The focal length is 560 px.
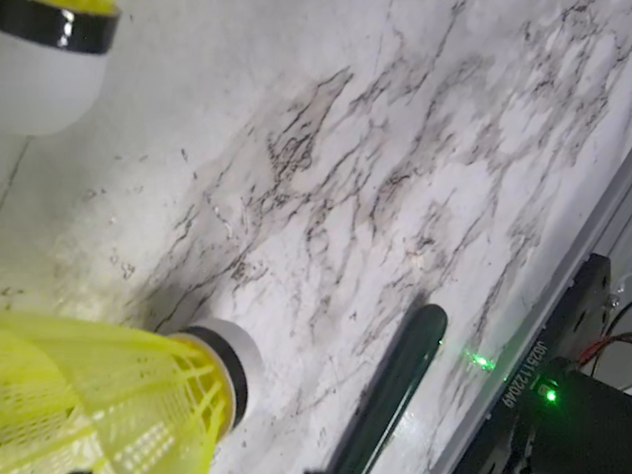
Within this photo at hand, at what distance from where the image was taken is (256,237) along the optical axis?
161 mm

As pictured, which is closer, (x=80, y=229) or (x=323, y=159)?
(x=80, y=229)

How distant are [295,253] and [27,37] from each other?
0.373ft

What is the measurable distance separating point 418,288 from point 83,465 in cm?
15.4

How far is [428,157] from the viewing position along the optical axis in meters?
0.22

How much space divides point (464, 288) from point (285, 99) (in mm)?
156

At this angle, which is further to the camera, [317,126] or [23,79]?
[317,126]

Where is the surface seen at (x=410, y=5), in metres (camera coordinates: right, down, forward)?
(0.028, -0.070, 0.185)

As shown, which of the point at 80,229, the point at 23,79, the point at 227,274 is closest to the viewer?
the point at 23,79

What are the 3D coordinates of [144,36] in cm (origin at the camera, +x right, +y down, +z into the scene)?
(-3.7, -4.0, 11.3)

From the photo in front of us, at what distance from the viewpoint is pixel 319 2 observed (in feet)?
0.50

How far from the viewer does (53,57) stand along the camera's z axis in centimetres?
7.6

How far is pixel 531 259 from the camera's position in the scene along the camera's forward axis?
1.098 ft

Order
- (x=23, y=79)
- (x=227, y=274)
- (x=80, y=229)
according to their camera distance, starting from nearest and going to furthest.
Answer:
1. (x=23, y=79)
2. (x=80, y=229)
3. (x=227, y=274)

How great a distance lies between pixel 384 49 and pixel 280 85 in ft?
0.15

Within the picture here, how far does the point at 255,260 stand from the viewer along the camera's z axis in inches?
6.41

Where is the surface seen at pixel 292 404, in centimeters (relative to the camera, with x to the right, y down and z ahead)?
(-1.0, 5.3, 20.1)

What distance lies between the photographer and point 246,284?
0.16 meters

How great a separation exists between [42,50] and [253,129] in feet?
0.25

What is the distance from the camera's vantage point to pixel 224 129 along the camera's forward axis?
0.456ft

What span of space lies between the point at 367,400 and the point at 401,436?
0.04 m

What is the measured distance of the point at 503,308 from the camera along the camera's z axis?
32.4 cm
